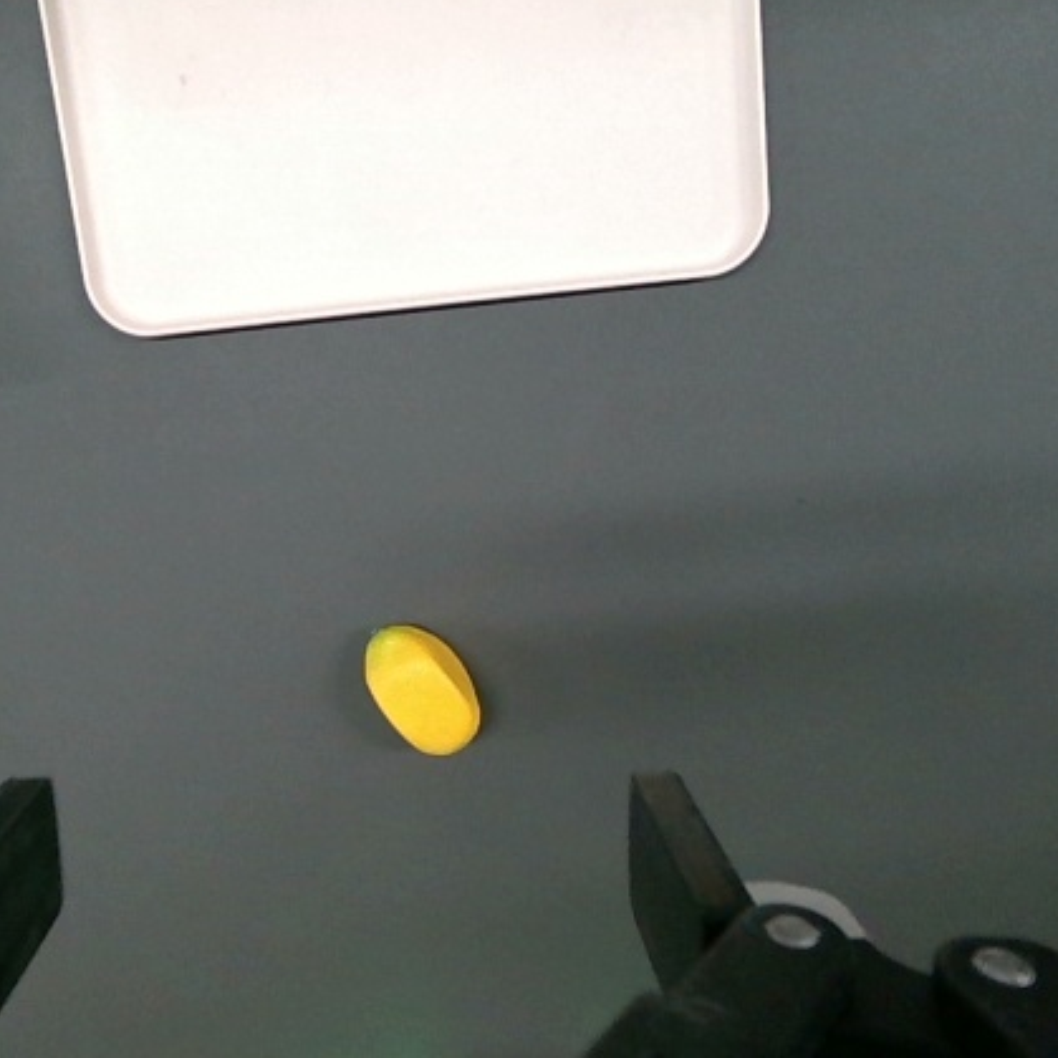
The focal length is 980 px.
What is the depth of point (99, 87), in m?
0.538
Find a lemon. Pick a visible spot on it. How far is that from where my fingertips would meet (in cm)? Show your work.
Where the fingertips would meet: at (336, 779), depth ≈ 16.3 cm
Lemon: at (422, 688), depth ≈ 56.4 cm
Ahead = object depth - fingertip depth = 56.4 - 16.3 = 40.1 cm
Right of the fingertips ≈ 2.0 cm
Down from the fingertips ≈ 7.6 cm
Total distance = √(ahead² + right² + down²) = √(40.1² + 2.0² + 7.6²) = 40.9 cm
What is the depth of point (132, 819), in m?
0.622
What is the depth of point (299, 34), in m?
0.532
